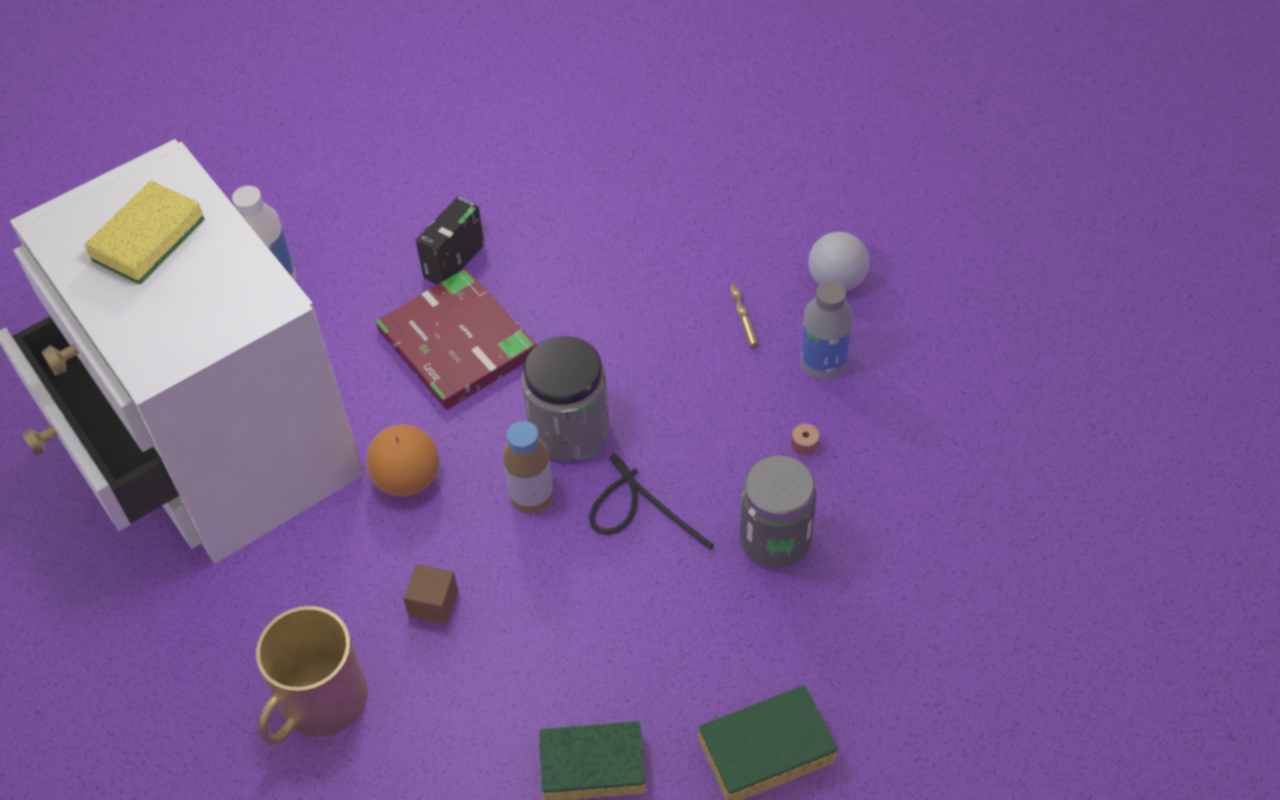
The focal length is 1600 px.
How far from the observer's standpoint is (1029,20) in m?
2.041

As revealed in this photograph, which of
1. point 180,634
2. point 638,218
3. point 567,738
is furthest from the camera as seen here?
point 638,218

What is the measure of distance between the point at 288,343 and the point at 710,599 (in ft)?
1.558

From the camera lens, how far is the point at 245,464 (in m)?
1.528

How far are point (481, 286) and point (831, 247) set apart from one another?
39.0cm

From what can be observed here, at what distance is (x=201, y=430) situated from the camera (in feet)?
4.775

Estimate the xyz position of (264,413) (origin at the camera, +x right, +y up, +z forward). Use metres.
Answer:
(-0.352, -0.013, 1.495)

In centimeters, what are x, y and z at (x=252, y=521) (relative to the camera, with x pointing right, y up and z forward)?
(-38.8, -12.2, 159.6)

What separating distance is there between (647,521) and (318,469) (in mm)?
336

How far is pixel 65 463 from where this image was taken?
1.680m

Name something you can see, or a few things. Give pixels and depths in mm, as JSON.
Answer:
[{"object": "box", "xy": [456, 338], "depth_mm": 1738}, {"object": "bottle", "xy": [527, 469], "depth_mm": 1564}]

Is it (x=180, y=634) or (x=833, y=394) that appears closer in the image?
(x=180, y=634)

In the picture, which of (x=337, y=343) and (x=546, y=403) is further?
(x=337, y=343)

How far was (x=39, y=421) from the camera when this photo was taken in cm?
171.3

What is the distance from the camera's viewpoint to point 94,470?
146.6cm

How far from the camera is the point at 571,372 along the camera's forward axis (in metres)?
1.588

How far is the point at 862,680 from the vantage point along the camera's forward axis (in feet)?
4.955

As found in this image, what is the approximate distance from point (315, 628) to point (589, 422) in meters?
0.340
